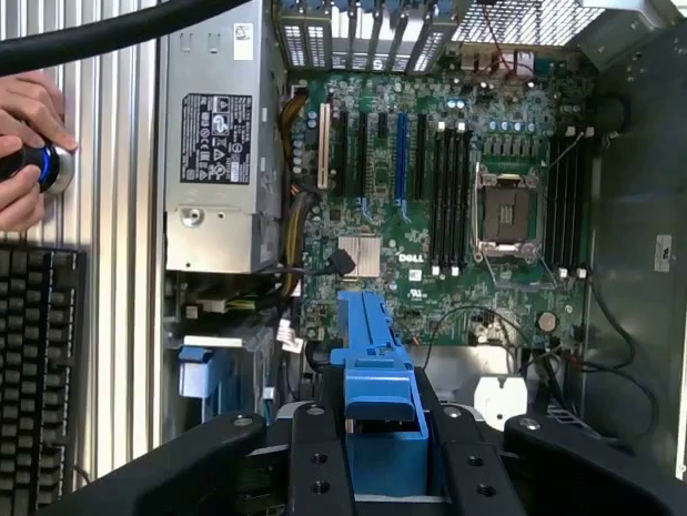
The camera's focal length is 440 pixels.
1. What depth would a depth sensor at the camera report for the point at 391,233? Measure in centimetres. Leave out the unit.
47.3
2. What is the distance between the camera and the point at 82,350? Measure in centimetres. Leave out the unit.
49.2
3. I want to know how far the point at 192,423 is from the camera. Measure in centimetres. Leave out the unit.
38.5
